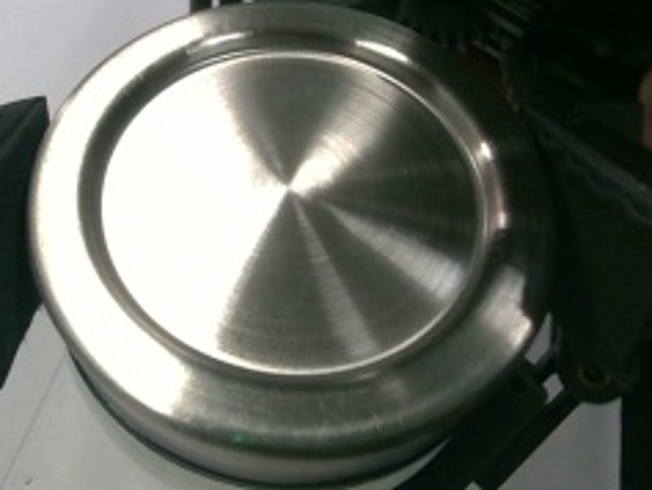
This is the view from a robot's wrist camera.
* **width across the round brushed-metal lid:** 3 inches
* **the round brushed-metal lid camera range:** 3 inches
